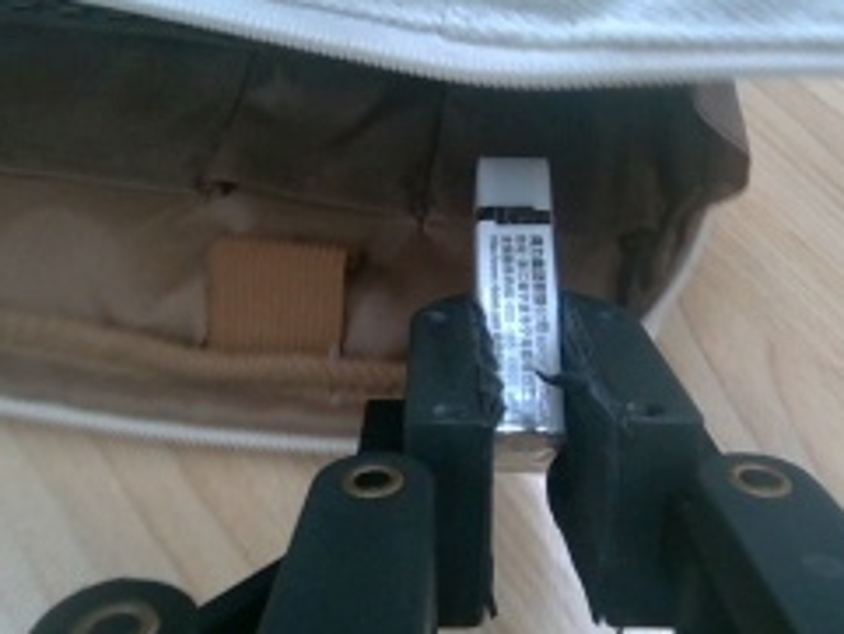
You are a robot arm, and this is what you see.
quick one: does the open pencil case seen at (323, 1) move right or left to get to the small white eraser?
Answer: Right.
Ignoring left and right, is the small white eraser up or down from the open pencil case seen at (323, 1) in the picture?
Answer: Down.
